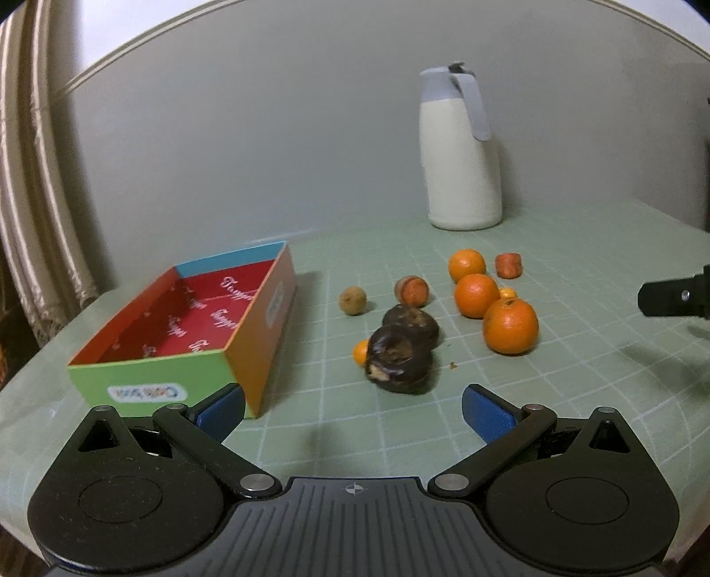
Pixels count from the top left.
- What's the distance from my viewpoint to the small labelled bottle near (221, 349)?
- No small labelled bottle in view, so I can't say.
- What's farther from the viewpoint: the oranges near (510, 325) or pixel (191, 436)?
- The oranges near (510, 325).
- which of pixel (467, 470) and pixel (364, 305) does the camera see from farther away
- Pixel (364, 305).
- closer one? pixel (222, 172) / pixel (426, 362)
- Pixel (426, 362).
